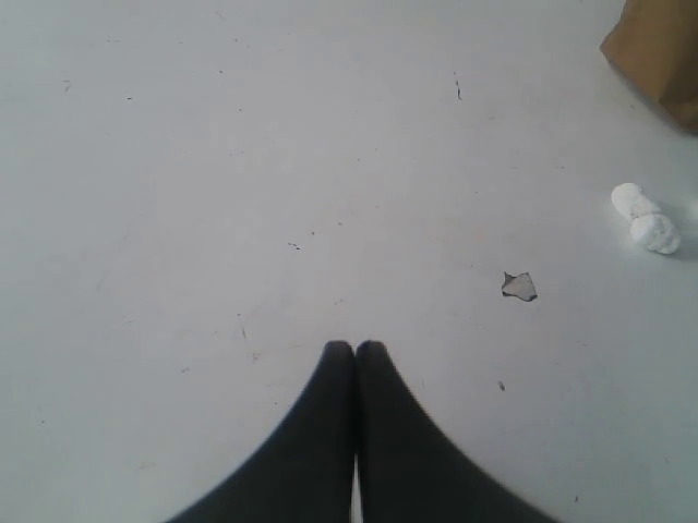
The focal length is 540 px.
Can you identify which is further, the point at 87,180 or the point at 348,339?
the point at 87,180

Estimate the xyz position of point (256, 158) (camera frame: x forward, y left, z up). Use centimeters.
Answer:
(39.9, 6.8, 5.9)

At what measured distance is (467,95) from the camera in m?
0.47

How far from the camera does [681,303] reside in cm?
32.6

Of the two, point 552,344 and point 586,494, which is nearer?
point 586,494

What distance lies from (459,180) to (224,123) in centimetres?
18.9

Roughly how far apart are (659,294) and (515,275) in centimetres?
8.6

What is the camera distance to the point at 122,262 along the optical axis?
1.082 feet

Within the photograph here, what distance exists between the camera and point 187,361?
0.29 meters

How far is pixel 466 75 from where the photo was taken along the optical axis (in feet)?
1.61

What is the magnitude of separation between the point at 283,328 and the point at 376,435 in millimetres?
227

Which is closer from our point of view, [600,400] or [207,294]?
[600,400]

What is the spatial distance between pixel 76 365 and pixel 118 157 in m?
0.17

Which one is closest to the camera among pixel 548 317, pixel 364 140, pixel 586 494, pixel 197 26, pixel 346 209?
pixel 586 494

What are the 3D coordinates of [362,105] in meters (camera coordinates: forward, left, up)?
(0.452, -0.012, 0.111)

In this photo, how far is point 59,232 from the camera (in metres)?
0.34

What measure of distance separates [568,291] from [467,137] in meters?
0.16

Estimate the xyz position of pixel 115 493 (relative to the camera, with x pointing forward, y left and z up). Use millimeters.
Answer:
(242, 104, -114)

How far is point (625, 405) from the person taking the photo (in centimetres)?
28.0

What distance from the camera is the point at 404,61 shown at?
1.647 ft

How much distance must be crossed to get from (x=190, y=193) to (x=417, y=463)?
1.077 ft

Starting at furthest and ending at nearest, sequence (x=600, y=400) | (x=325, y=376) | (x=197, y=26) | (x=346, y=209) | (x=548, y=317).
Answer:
(x=197, y=26), (x=346, y=209), (x=548, y=317), (x=600, y=400), (x=325, y=376)

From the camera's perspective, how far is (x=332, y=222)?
358 millimetres
